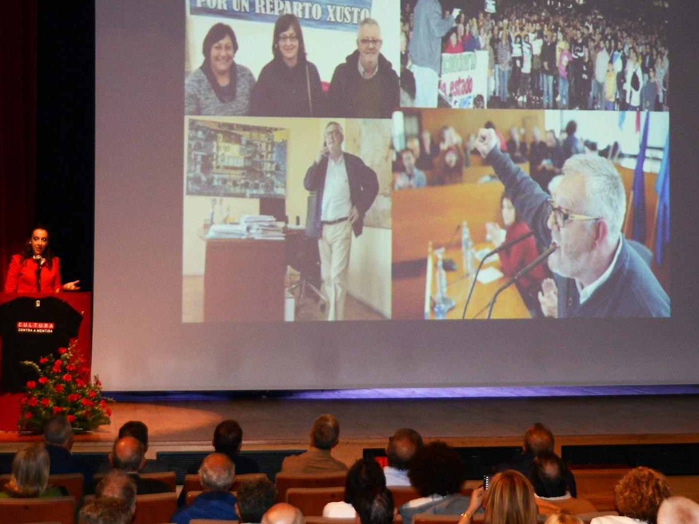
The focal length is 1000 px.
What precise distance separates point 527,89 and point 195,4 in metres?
2.76

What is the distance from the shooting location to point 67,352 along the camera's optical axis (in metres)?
6.59

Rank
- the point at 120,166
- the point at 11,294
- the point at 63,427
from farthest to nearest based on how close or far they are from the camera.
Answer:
1. the point at 120,166
2. the point at 11,294
3. the point at 63,427

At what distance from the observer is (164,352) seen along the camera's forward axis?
794cm

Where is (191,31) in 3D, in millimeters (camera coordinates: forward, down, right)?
(7809, -1804, -1240)

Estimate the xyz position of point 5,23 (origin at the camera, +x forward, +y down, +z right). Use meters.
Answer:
(8.10, -1.94, -2.80)

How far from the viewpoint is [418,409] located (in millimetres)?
7948

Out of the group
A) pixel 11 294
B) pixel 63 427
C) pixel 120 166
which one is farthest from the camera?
pixel 120 166

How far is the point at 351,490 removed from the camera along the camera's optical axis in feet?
12.2

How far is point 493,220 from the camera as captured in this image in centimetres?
815

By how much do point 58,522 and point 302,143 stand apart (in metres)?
4.87

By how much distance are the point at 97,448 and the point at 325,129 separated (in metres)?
3.11

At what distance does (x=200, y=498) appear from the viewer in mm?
3842

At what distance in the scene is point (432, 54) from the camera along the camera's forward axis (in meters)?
8.06

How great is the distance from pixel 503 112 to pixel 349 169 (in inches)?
53.6

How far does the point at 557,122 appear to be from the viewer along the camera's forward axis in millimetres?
8199

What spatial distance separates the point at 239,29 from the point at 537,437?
4489mm

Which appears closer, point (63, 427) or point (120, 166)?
point (63, 427)

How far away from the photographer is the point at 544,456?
4002 mm

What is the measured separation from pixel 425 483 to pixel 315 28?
4867 mm

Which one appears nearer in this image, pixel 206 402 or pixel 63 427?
pixel 63 427

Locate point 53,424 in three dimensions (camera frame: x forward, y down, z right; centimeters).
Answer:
(470, 76, -139)

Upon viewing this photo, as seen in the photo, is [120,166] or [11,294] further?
[120,166]
